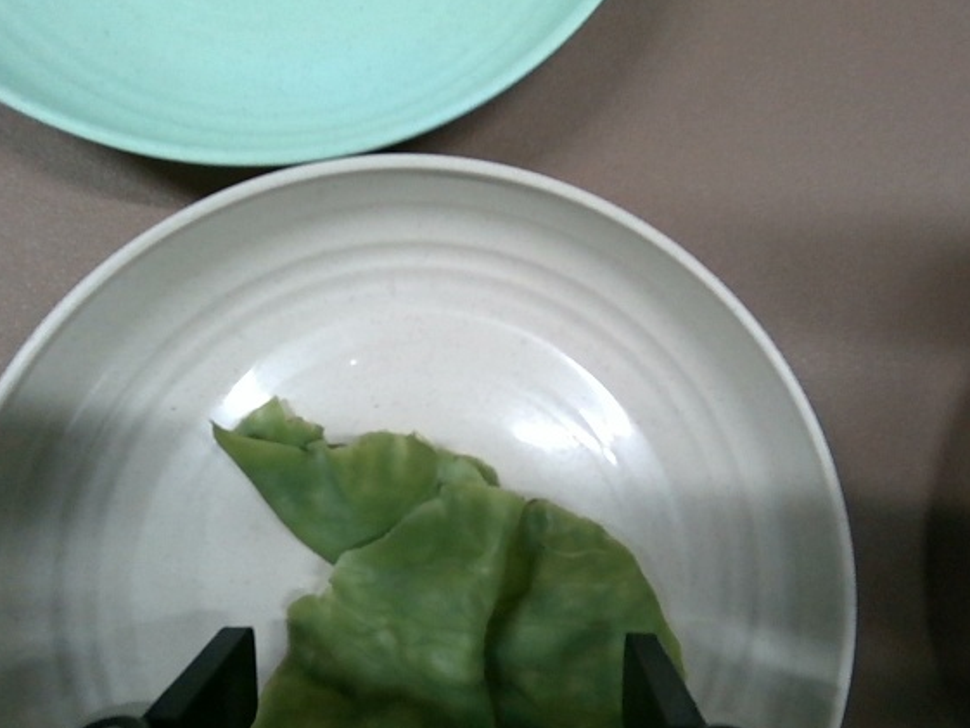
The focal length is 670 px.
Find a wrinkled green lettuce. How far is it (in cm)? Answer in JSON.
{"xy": [445, 689], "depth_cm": 14.2}
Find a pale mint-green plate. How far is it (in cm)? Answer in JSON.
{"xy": [203, 78], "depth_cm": 15.6}
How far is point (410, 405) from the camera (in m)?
0.163
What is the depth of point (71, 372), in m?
0.142
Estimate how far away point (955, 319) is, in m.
0.181
